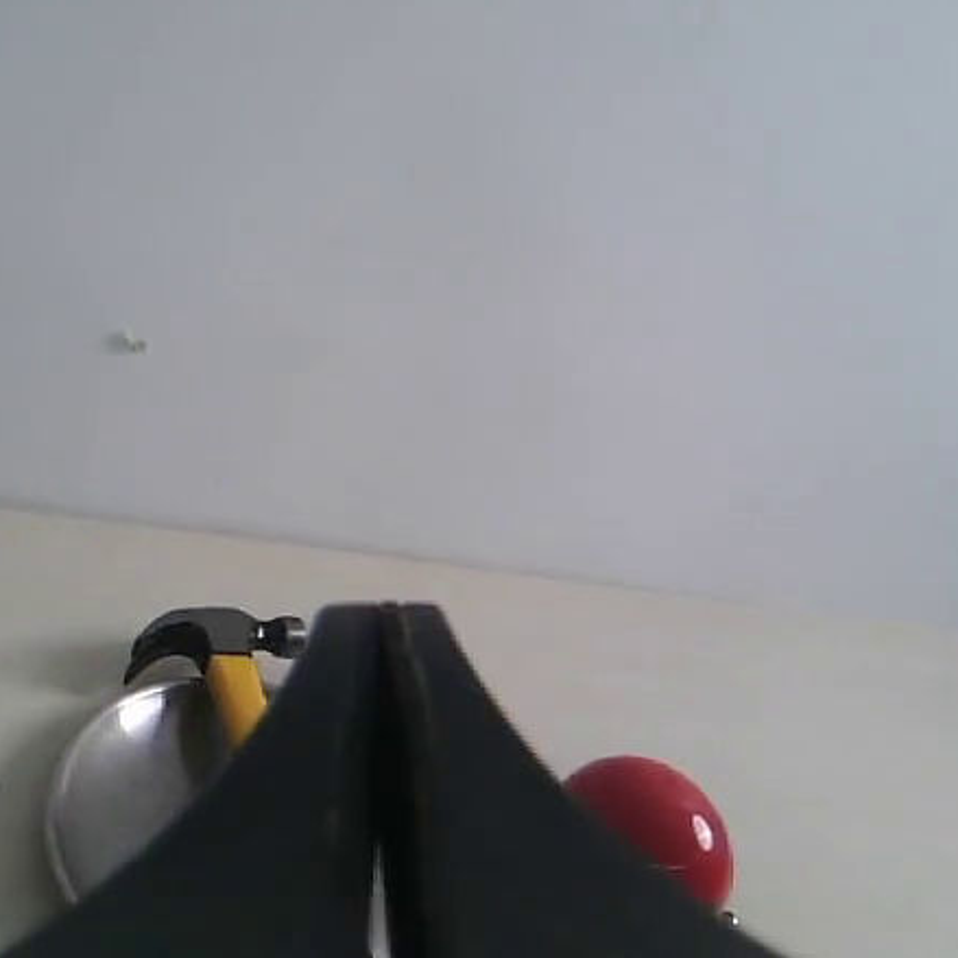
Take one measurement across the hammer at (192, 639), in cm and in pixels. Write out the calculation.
Physical size ≈ 6.7 cm
Opposite edges: (154, 619), (261, 678)
Size in the image = √((261 − 154)² + (678 − 619)²) = 122 px
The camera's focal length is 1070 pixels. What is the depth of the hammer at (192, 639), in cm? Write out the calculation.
Depth = focal length × physical size ÷ size in the image = 1070 × 6.7 ÷ 122 = 58.8 cm
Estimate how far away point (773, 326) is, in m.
0.812
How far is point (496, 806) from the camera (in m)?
0.077
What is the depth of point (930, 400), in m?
0.892
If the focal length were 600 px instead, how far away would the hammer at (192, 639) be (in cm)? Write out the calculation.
Depth = focal length × physical size ÷ size in the image = 600 × 6.7 ÷ 122 = 33.0 cm
